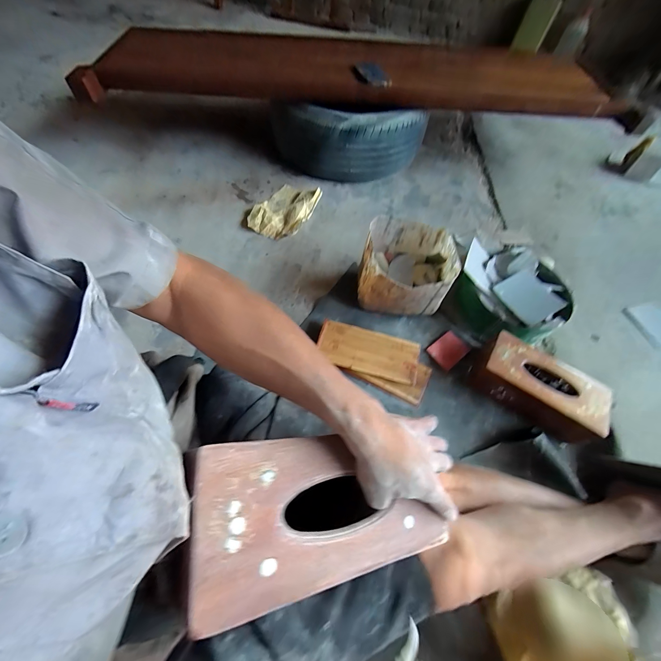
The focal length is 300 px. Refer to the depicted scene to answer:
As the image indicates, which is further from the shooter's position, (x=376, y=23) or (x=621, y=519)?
(x=376, y=23)

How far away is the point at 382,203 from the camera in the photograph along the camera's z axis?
1.036 m

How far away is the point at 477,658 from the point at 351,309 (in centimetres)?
70.1

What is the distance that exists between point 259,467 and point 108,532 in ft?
0.392

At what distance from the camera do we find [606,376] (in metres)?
0.763

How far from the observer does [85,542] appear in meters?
0.137

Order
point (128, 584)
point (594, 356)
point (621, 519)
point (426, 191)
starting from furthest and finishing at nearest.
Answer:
point (426, 191) > point (594, 356) > point (621, 519) > point (128, 584)

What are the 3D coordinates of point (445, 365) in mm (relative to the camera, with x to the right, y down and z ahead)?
(288, 87, 741)

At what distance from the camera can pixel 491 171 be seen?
1.156 metres

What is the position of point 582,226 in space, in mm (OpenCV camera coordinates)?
(858, -354, 1004)

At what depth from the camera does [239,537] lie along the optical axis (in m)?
0.228

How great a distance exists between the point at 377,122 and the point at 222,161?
575mm

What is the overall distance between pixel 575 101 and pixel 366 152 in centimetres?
66.3

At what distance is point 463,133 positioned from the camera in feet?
4.061

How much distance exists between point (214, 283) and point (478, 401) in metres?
0.667

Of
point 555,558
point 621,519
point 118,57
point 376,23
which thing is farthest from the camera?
point 376,23

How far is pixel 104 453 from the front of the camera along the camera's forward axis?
15.2cm

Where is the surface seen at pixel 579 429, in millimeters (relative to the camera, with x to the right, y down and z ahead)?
(531, 211, 629)

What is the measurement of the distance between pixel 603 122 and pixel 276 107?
1.214 metres

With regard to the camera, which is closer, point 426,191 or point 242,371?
point 242,371

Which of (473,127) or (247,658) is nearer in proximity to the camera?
(247,658)

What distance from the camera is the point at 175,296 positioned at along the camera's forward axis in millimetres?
261

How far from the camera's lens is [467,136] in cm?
122.9
